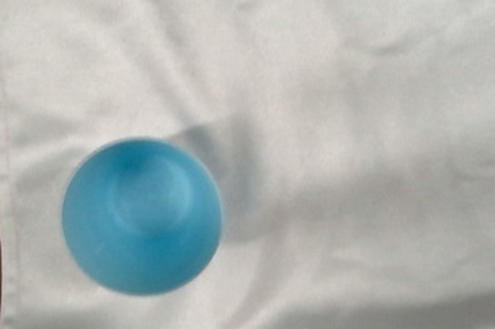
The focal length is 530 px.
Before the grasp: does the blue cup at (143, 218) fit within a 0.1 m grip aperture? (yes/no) yes
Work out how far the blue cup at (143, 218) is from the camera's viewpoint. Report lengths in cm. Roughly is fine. 25
